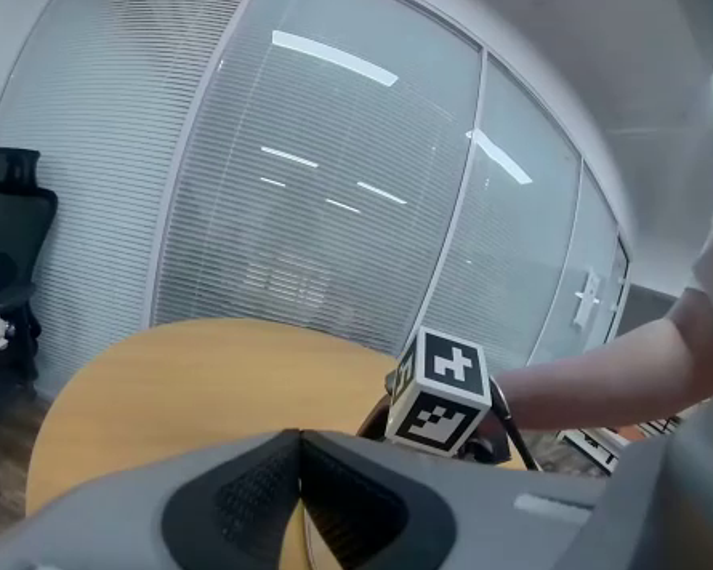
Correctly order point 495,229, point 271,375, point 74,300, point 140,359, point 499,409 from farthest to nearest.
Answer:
1. point 495,229
2. point 74,300
3. point 271,375
4. point 140,359
5. point 499,409

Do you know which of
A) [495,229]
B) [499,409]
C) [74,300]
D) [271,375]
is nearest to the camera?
[499,409]

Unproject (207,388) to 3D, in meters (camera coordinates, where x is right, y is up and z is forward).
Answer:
(-0.247, -0.175, 0.334)

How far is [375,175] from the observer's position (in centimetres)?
93.2

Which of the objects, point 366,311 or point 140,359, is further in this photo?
point 366,311

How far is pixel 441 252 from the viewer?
3.584 ft

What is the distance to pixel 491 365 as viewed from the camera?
54.99 inches

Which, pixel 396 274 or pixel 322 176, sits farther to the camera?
pixel 396 274

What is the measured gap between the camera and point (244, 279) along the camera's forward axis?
2.680ft

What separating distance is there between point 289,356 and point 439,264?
78.5 centimetres

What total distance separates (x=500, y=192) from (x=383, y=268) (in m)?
0.76

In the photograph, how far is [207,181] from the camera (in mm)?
716

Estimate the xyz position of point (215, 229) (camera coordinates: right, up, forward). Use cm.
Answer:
(-48.4, 20.8, 75.2)

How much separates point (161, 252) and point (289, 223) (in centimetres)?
48.1

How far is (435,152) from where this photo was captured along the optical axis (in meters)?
1.01

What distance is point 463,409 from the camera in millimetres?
168

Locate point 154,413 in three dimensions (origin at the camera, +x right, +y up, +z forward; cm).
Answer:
(-26.6, -17.4, 22.5)

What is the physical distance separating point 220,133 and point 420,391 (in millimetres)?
962

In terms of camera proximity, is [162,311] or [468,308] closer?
[162,311]

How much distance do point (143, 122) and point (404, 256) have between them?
3.733ft

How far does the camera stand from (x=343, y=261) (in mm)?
943

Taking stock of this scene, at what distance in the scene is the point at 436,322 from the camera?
3.783 feet

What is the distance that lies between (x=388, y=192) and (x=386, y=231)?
152mm
